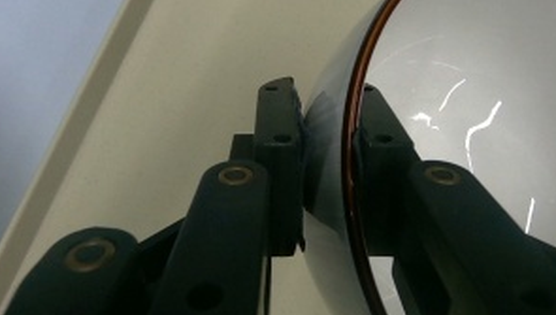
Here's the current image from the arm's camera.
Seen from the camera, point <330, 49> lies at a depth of 20.1cm.
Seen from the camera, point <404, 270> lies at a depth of 8.0cm.
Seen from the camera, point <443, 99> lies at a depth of 14.1cm.
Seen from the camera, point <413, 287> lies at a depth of 7.6cm.
